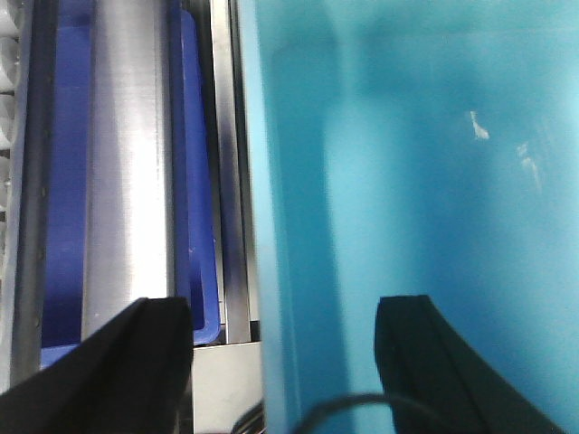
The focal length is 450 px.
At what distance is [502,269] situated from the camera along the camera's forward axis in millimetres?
203

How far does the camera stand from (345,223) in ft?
0.676

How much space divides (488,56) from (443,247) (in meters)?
0.096

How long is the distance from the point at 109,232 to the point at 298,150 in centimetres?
9.2

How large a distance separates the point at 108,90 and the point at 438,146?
0.519ft

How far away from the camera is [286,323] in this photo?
0.203 m

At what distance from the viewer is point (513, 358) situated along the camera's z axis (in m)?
0.197

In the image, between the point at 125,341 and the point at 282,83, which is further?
the point at 282,83

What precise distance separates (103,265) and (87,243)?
0.027 meters

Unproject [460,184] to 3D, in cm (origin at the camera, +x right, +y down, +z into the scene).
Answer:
(8.5, -0.6, 20.9)

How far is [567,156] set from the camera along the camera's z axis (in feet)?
0.688

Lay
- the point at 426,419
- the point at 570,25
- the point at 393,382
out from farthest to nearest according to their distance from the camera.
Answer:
the point at 570,25 > the point at 393,382 > the point at 426,419

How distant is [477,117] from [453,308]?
0.295 feet

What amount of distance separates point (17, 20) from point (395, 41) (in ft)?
0.691

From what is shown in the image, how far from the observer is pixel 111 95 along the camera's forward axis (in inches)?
8.39

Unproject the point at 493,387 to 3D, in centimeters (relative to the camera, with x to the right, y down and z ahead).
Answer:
(3.6, 3.1, 7.5)

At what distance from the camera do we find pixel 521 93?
0.706 feet

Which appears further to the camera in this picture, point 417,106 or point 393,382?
point 417,106

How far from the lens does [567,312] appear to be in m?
0.201

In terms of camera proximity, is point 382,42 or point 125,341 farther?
point 382,42

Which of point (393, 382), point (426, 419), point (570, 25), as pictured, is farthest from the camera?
point (570, 25)

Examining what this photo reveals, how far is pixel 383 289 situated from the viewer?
0.199 meters

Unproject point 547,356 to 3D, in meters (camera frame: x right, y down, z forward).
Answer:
(0.119, 0.070, 0.198)
